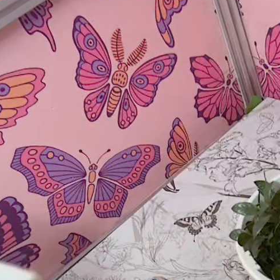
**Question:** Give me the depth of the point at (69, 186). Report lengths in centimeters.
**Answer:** About 76.6 cm.

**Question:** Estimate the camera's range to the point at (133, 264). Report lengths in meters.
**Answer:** It's roughly 0.643 m from the lens.

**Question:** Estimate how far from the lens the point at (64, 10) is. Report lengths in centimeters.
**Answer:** Around 69.5 cm.

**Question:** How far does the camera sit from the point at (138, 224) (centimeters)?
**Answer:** About 71.7 cm from the camera.

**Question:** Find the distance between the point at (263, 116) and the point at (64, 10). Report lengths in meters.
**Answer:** Around 0.420 m, point to point.

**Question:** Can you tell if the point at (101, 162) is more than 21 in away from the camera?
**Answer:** yes

